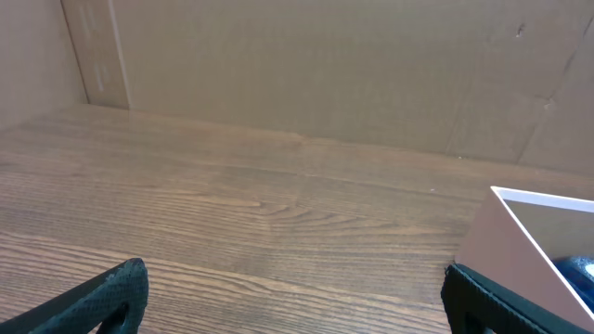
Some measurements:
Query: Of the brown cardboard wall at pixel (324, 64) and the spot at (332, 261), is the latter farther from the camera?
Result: No.
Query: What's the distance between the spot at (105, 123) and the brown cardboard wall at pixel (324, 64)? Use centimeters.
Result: I'd say 43.5cm.
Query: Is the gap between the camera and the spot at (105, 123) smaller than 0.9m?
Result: Yes.
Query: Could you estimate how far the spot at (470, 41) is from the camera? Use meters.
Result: Roughly 0.502m.
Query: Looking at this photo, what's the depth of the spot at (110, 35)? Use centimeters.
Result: Maybe 56.8cm.
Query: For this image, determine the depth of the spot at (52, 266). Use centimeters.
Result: It's about 28.8cm away.
